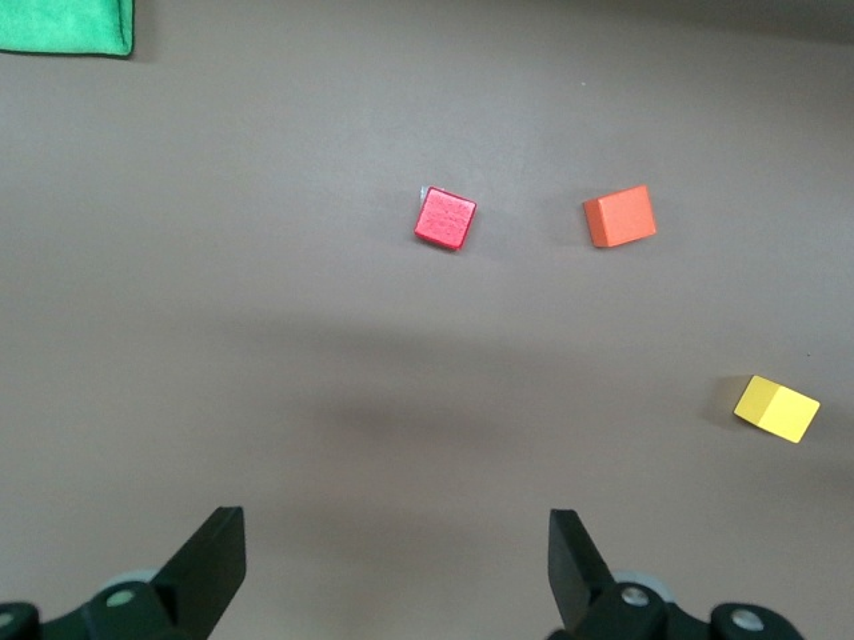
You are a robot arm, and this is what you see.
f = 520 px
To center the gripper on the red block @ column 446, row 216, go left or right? Right
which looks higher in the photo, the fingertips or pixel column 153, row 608 The fingertips
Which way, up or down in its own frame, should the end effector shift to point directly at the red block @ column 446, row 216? Up
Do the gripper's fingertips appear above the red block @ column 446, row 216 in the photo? No
